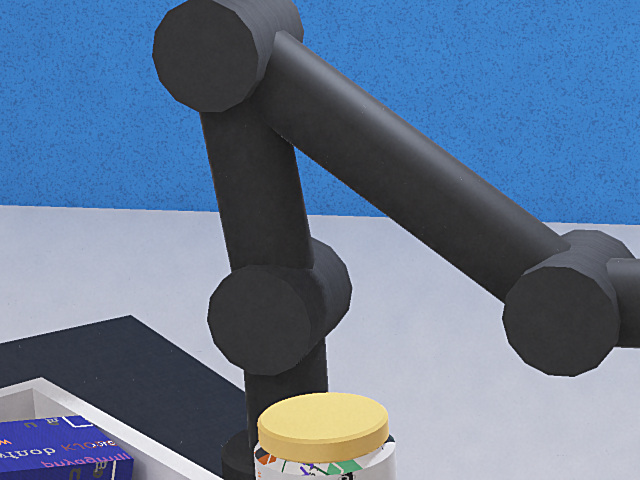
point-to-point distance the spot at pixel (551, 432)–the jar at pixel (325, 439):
7.1 feet
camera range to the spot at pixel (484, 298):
12.9 feet
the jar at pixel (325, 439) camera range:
3.7 feet
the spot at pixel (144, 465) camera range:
3.9 feet
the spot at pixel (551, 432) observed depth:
10.7 feet
